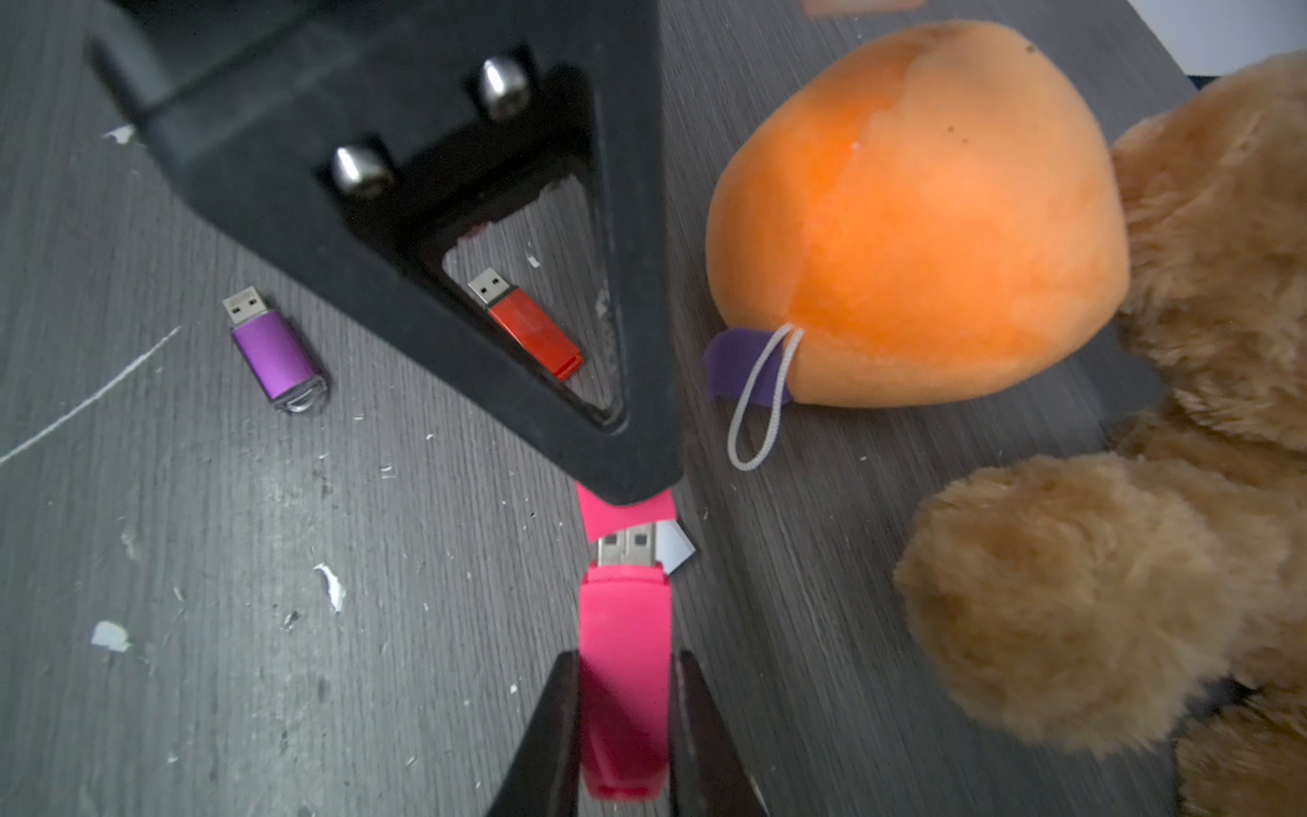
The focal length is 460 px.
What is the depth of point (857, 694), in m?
0.15
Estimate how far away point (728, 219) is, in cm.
14.9
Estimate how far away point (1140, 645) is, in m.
0.10
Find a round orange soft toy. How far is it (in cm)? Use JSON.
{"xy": [919, 225], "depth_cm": 11.1}
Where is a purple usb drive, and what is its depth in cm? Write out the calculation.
Position in the image: (293, 381)
Edge pixels: (235, 294), (309, 408)
Size in pixels = √((309 − 235)² + (408 − 294)²) = 136 px
Real size ≈ 5.2 cm
Depth = focal length × real size / size in pixels = 460 × 5.2 / 136 = 17.6 cm
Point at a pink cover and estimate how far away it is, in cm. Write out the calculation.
Position in the image: (623, 594)
Edge pixels: (581, 683), (669, 683)
Size in pixels = 669 − 581 = 88 px
Real size ≈ 1.7 cm
Depth = focal length × real size / size in pixels = 460 × 1.7 / 88 = 8.9 cm
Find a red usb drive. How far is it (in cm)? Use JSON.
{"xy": [510, 304], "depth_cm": 17.9}
